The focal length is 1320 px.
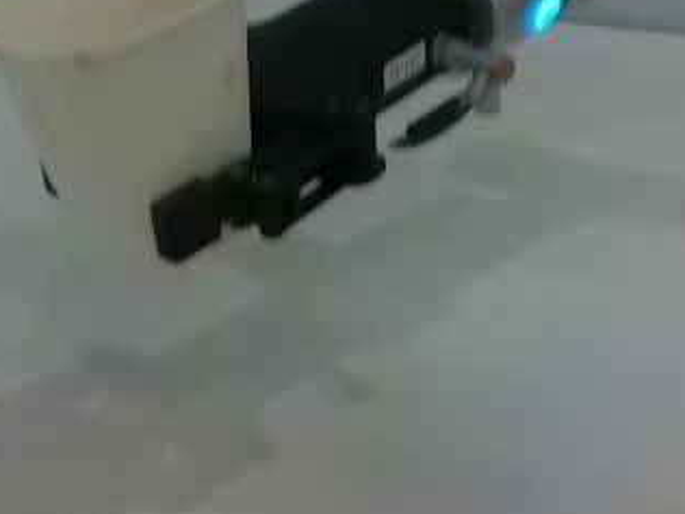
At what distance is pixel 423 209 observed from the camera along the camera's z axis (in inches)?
25.35

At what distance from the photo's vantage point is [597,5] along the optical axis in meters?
0.90

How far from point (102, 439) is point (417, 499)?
0.367 feet

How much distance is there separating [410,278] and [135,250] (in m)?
0.23

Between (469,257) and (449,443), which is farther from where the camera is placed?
(469,257)

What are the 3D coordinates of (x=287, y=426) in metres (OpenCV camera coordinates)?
(-0.020, 0.061, 0.481)

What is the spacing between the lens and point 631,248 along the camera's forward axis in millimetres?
621

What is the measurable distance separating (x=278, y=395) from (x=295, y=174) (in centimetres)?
14.4

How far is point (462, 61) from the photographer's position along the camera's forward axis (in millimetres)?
430

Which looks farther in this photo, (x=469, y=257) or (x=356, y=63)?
(x=469, y=257)

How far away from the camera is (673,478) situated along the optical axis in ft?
1.55

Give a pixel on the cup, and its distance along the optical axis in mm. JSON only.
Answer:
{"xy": [124, 96], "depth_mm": 339}

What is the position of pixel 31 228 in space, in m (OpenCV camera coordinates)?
(-0.143, -0.013, 0.600)

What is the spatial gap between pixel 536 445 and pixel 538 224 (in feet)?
0.58

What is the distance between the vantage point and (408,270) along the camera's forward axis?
590mm

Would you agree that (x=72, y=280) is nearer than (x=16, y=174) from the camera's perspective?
Yes

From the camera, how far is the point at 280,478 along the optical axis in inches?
17.90

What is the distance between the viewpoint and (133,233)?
1.209 ft
